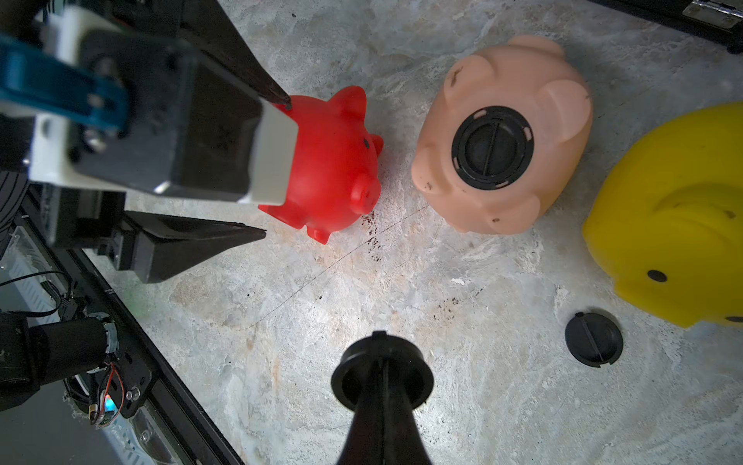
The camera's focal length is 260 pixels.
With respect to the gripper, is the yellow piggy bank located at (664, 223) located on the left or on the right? right
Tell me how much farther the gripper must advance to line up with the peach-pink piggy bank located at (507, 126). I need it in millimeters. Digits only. 94
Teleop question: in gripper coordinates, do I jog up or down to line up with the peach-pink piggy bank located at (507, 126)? up
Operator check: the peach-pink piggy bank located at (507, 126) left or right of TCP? right
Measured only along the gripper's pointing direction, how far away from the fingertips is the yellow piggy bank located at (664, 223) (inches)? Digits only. 2.2
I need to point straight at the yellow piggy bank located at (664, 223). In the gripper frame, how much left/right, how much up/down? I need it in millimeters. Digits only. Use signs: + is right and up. 141, 32
